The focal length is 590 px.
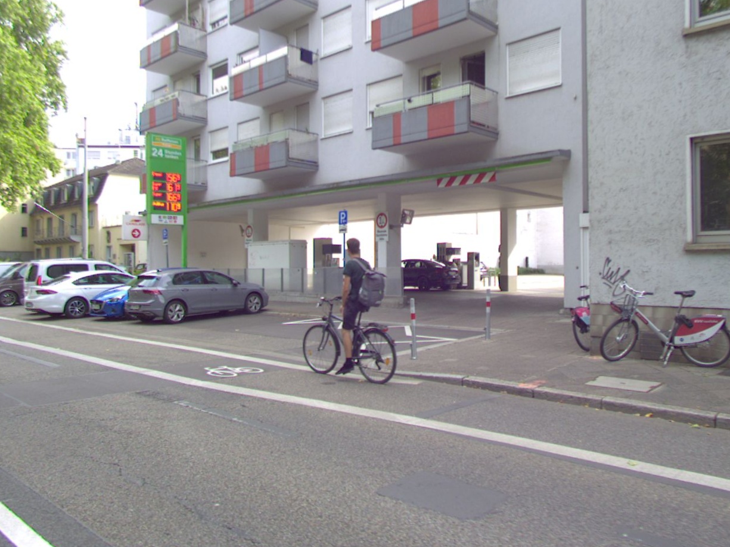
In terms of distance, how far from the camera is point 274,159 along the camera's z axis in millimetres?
20494

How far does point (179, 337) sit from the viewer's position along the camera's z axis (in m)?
13.8

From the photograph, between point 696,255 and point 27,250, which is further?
point 27,250

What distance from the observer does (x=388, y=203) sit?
2021 cm

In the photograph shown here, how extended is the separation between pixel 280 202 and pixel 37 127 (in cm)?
4304

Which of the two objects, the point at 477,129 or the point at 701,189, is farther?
the point at 477,129

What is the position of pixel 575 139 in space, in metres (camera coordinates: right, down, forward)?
(5.17, -3.20, 14.27)

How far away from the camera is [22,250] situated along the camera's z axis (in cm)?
6991

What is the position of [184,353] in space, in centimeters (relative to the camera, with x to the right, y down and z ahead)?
(-319, 138, 1079)

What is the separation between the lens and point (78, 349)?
11672 millimetres

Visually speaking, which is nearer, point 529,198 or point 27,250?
point 529,198

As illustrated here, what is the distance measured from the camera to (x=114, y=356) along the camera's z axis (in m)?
10.5

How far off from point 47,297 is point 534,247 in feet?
161

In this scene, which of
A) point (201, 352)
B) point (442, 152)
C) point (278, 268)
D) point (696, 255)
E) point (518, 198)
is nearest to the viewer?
point (696, 255)

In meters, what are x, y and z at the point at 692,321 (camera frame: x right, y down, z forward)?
(4.28, 0.61, 7.56)

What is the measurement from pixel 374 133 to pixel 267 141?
4.45 metres

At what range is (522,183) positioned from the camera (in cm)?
1802

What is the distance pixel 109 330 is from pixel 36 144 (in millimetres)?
40030

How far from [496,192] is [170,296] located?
11.0m

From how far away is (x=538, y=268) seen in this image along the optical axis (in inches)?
2356

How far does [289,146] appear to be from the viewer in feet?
71.2

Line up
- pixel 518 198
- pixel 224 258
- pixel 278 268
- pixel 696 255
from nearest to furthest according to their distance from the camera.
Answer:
pixel 696 255, pixel 518 198, pixel 278 268, pixel 224 258

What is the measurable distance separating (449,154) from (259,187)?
9367 mm
